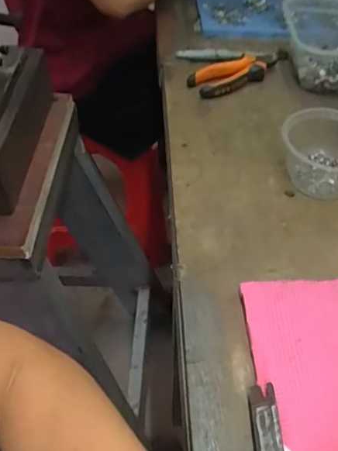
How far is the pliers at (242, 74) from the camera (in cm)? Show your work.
Edge pixels: (187, 87), (288, 56)
Physical size across the view: about 16.0 cm
Size in the image = sqrt((288 - 187)^2 + (87 - 56)^2) = 106 px
Focal length: about 470 px
Distance = focal length * physical size / size in the image = 470 * 16.0 / 106 = 70.9 cm
